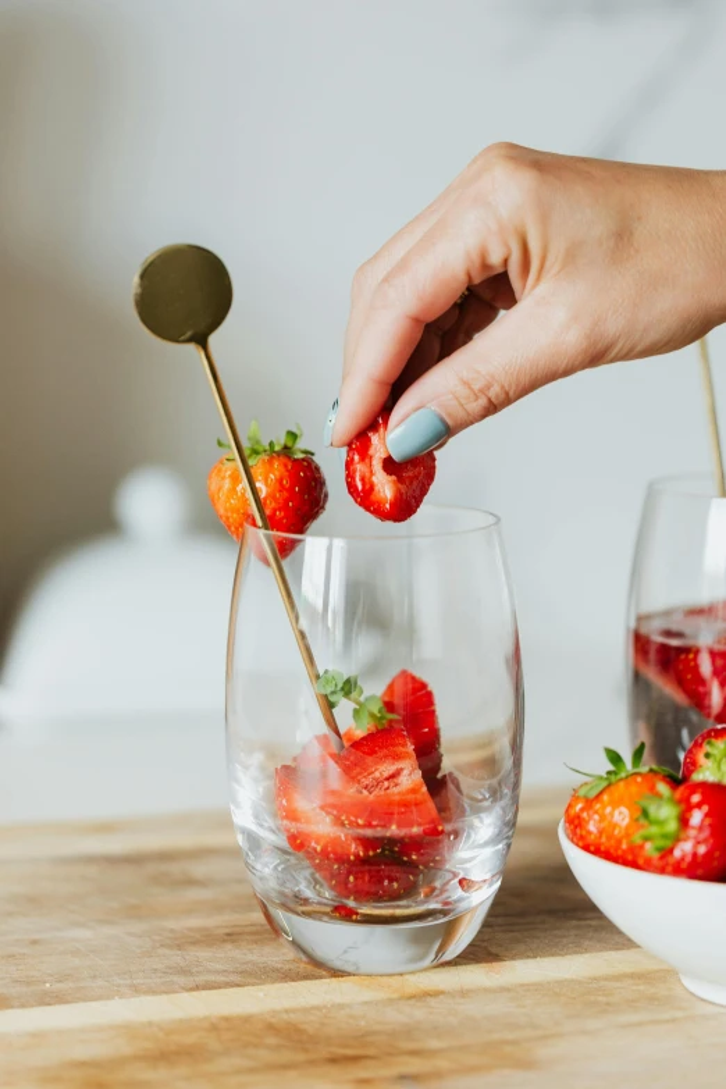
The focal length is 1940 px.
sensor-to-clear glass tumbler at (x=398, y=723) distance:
485 mm.
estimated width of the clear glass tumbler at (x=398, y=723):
74 mm.
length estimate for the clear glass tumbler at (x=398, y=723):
112 mm.
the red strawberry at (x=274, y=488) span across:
32 mm.
